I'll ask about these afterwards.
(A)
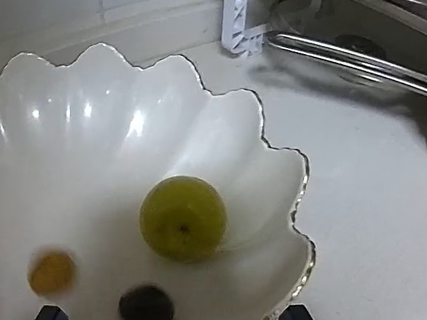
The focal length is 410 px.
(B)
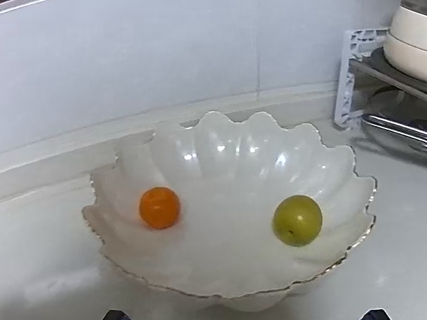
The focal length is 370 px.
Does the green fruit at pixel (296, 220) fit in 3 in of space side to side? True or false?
True.
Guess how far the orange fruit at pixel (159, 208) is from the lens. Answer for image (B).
About 14.7 in.
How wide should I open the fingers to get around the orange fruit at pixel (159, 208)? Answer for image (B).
About 1.7 in.
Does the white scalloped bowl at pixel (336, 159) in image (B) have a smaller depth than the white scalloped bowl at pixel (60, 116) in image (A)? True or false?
False.
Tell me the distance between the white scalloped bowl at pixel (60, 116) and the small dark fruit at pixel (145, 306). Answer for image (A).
About 6.5 in.
